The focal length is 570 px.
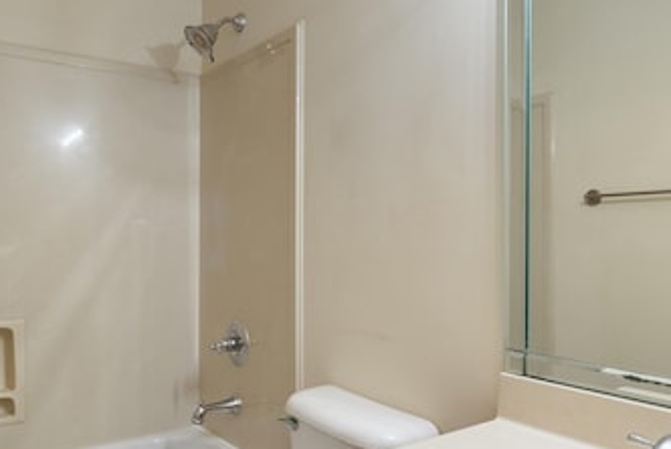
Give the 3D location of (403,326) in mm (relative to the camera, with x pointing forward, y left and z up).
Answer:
(1480, -170, -261)

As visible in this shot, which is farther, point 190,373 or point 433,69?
point 190,373

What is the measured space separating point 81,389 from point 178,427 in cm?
45

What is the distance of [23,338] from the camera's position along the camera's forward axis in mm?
2082

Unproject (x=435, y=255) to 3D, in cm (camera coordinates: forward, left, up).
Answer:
(139, -24, -8)

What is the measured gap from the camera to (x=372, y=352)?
1578 mm

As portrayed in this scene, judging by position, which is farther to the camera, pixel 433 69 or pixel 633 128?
pixel 433 69

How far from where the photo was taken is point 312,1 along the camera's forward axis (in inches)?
71.8

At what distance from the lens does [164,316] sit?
2414 millimetres

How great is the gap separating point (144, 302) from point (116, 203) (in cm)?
43

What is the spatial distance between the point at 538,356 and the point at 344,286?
644 mm

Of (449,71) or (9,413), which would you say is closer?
(449,71)

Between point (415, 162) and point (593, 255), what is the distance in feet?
1.59

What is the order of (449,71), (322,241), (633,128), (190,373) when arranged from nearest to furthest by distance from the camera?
1. (633,128)
2. (449,71)
3. (322,241)
4. (190,373)

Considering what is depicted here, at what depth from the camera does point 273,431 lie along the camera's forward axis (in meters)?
1.97

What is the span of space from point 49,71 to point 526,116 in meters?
1.80

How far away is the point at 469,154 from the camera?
51.7 inches

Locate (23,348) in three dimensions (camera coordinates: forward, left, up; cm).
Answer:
(208, 116, -46)

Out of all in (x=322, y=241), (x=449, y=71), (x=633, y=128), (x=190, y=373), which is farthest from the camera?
(x=190, y=373)

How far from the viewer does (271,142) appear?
6.60 feet

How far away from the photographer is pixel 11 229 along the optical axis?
2066 mm

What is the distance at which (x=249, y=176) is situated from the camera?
214 centimetres

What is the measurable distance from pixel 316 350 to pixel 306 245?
332mm
